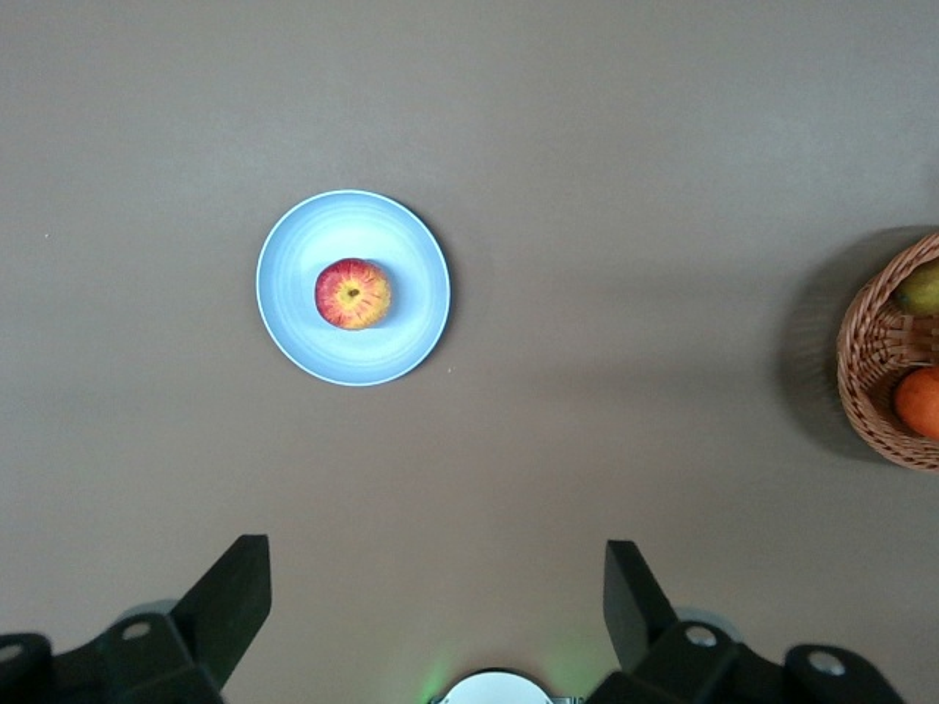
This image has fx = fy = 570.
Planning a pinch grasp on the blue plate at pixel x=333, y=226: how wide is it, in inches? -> About 7.8 inches.
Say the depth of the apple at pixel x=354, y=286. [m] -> About 0.531 metres.
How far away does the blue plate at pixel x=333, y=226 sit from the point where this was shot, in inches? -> The camera is 22.8 inches from the blue plate at pixel x=333, y=226.
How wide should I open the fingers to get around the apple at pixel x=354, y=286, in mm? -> Roughly 71 millimetres.
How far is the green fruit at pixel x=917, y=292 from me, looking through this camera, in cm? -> That's 52.0 centimetres.
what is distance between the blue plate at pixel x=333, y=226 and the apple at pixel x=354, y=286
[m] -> Somewhere around 0.088 metres.
